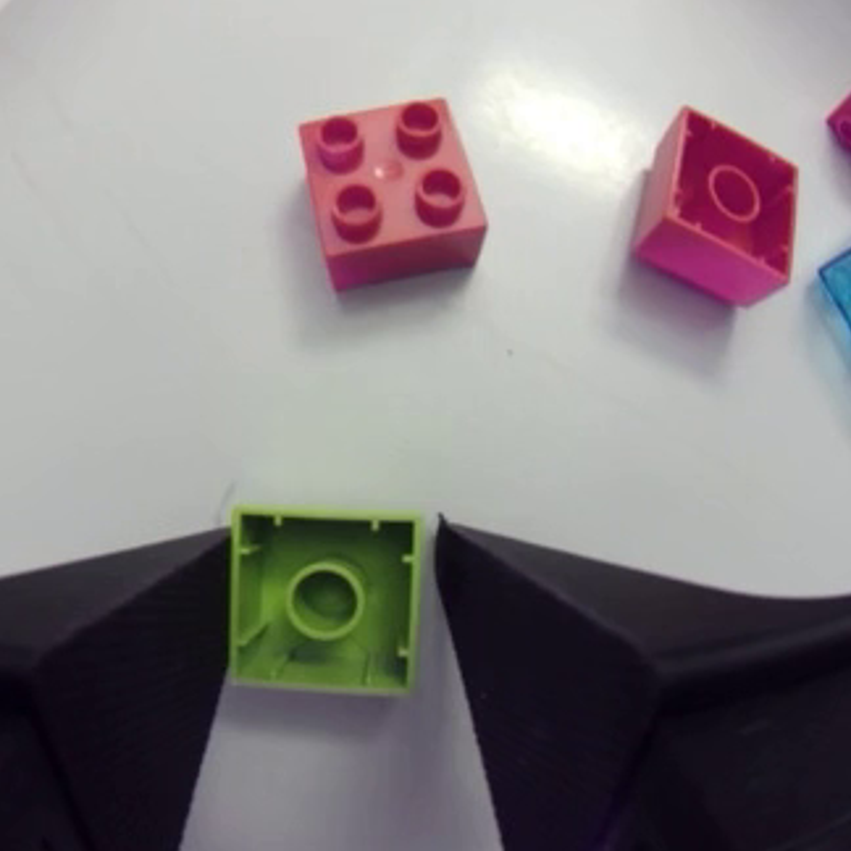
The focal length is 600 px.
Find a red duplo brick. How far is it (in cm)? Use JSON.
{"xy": [395, 193], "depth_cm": 11.0}
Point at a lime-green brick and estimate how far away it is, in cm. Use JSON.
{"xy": [324, 626], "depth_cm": 9.7}
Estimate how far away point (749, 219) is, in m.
0.100
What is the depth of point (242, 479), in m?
0.120
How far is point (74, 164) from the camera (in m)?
0.139
